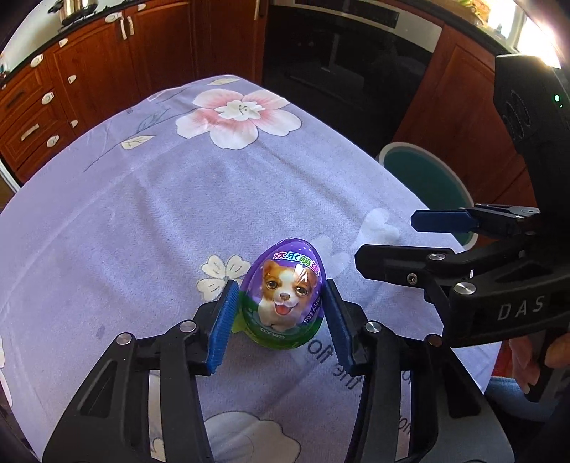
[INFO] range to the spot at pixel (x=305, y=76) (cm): 63.7
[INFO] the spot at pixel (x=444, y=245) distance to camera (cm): 18.0
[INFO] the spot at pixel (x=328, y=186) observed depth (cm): 19.7
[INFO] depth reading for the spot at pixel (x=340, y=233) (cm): 17.3
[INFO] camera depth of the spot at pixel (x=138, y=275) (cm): 13.8
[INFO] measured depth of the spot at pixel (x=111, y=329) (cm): 11.4
